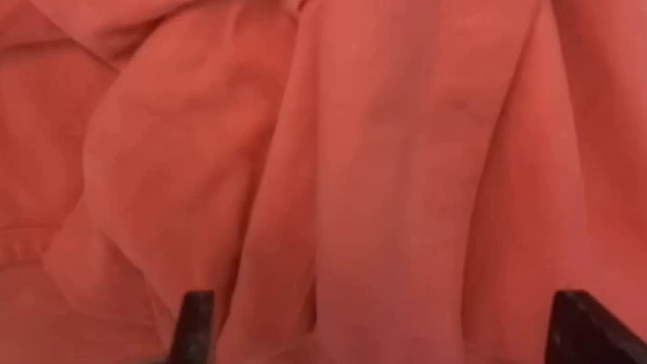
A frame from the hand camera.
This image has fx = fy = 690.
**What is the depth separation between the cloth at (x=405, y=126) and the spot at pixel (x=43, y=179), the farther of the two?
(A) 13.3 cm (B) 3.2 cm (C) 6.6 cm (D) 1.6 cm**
(B)

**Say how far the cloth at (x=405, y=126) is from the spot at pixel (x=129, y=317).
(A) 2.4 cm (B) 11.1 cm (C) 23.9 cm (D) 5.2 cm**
(B)

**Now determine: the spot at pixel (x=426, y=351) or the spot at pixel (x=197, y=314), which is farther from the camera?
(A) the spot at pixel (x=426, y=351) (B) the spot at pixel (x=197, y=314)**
(A)

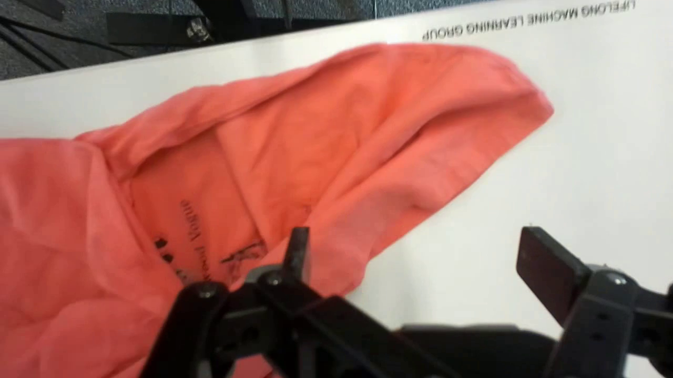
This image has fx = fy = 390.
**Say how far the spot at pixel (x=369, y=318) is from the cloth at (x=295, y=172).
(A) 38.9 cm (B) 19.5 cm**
(B)

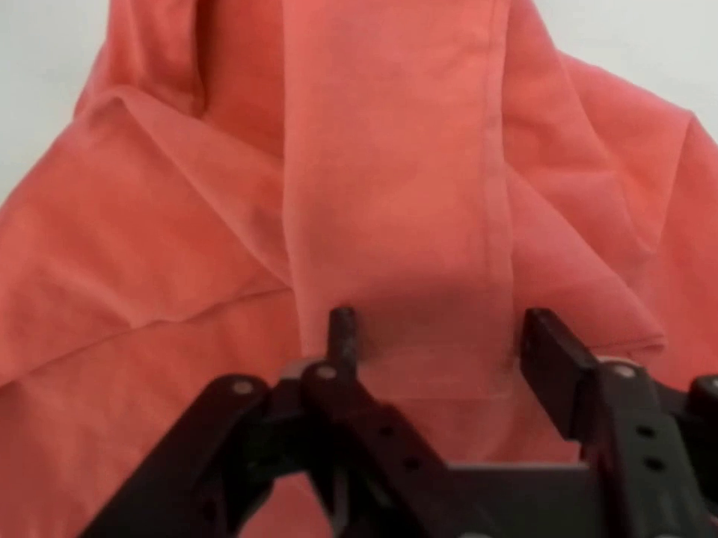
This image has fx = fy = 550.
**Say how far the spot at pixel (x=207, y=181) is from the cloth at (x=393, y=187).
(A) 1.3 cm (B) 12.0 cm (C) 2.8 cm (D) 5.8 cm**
(D)

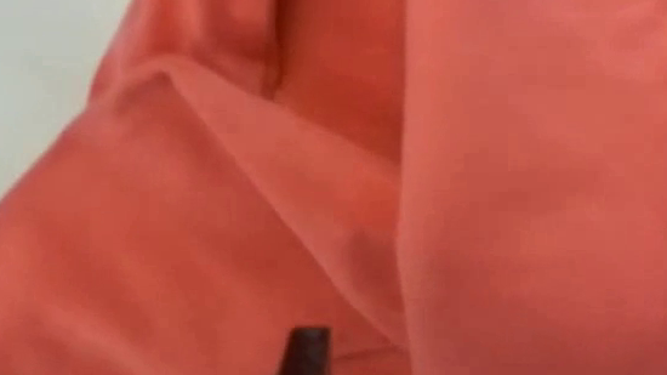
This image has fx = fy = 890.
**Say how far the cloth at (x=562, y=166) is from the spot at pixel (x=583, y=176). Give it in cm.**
0.5 cm.

